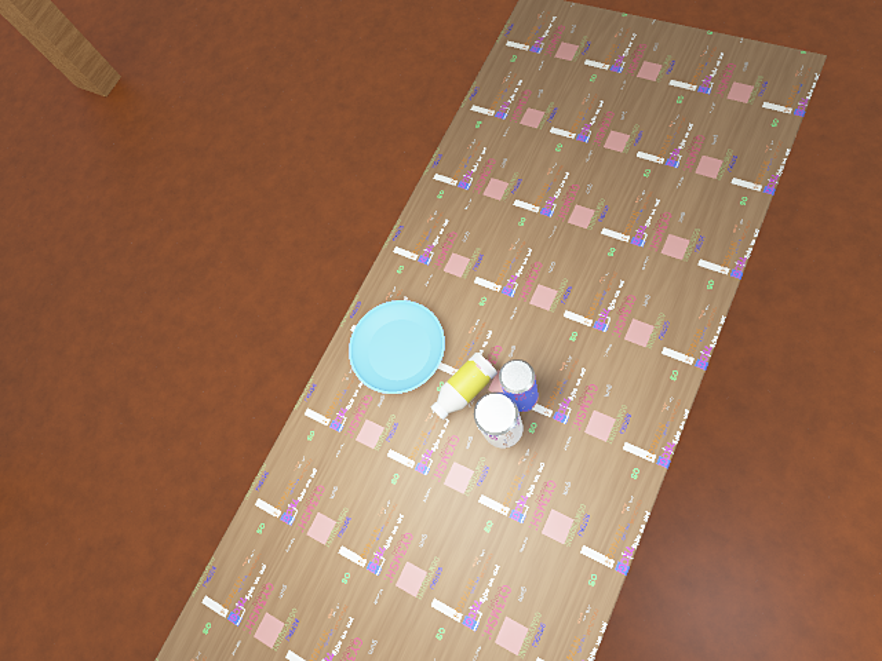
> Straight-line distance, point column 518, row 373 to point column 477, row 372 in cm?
About 11.4 cm.
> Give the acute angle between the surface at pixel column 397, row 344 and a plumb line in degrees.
About 90 degrees.
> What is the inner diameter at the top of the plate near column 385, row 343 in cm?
About 16.5 cm.
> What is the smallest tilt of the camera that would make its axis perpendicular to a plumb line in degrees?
About 67 degrees.
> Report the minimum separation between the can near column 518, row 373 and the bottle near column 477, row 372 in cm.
About 2.6 cm.
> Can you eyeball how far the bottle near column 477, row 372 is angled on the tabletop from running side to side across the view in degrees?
About 44 degrees.
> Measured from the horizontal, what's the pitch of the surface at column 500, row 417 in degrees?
About 0 degrees.
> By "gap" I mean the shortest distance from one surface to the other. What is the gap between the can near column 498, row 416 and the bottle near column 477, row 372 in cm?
About 3.3 cm.
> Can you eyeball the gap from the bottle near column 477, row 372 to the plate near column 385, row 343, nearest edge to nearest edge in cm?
About 2.8 cm.
